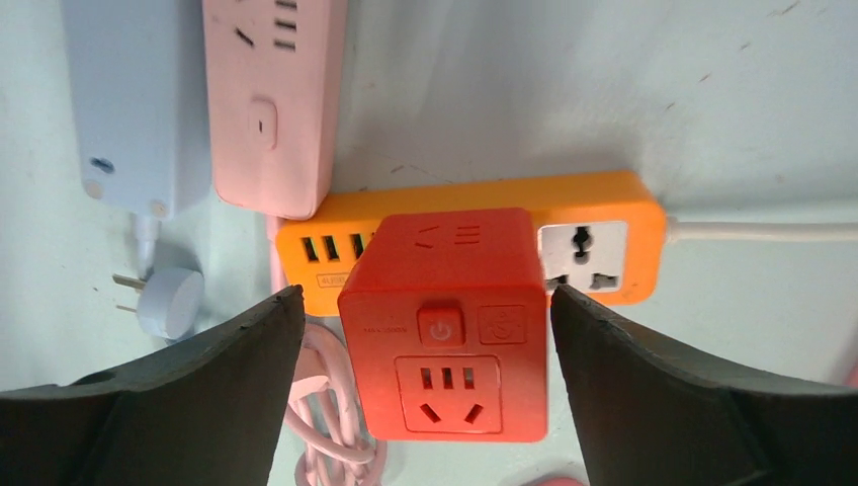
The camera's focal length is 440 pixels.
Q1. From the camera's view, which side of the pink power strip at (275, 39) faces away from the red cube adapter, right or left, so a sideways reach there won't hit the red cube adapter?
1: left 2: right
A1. 1

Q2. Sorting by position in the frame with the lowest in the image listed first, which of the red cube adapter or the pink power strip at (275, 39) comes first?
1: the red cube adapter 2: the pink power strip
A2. 1

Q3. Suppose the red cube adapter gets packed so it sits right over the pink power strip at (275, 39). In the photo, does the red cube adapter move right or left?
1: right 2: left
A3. 2

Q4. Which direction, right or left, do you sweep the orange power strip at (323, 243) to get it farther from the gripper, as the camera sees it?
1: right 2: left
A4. 2

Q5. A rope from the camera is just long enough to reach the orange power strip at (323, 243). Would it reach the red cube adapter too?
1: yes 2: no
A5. 1

